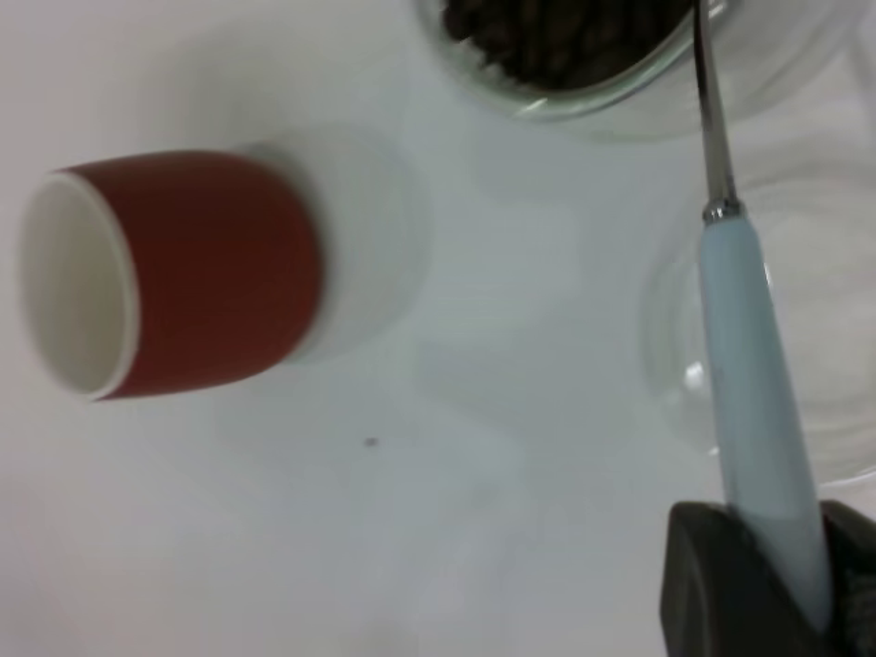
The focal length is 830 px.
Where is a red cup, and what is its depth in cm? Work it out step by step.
Location: (171, 273)
Opposite edges: (156, 155), (185, 388)
Apparent size = sqrt((185 - 156)^2 + (388 - 155)^2) = 235 px
Physical size ≈ 8.7 cm
Distance from the camera = focal length * physical size / apparent size = 830 * 8.7 / 235 = 30.7 cm
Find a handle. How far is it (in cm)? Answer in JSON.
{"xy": [764, 464], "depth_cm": 11.6}
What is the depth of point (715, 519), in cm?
11.5
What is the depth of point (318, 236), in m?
0.341
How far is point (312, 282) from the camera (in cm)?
33.4
